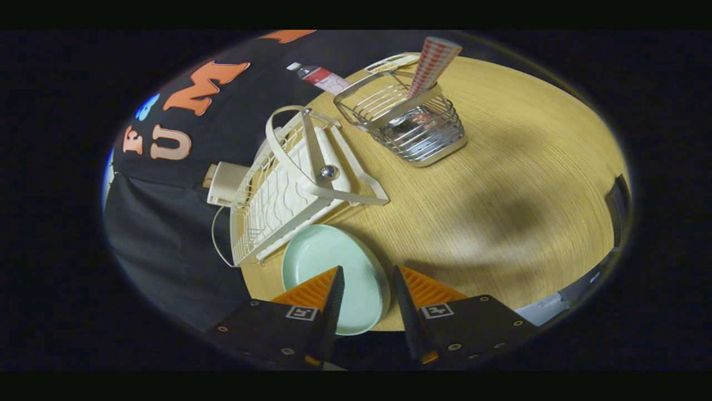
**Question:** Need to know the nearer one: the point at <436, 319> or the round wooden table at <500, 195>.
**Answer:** point at <436, 319>

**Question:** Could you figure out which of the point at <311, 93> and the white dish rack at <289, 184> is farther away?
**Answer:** point at <311, 93>

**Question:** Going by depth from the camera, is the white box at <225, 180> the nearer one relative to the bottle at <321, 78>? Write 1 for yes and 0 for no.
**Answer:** 0

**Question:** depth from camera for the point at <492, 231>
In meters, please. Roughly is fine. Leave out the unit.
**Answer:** 0.13

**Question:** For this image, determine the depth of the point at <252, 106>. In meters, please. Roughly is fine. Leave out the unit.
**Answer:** 0.49

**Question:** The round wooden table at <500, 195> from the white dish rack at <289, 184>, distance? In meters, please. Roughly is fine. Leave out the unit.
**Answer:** 0.36

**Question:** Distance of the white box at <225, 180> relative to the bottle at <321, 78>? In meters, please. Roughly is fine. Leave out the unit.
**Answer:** 0.51

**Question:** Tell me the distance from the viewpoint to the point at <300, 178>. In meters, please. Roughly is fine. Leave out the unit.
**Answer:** 0.14

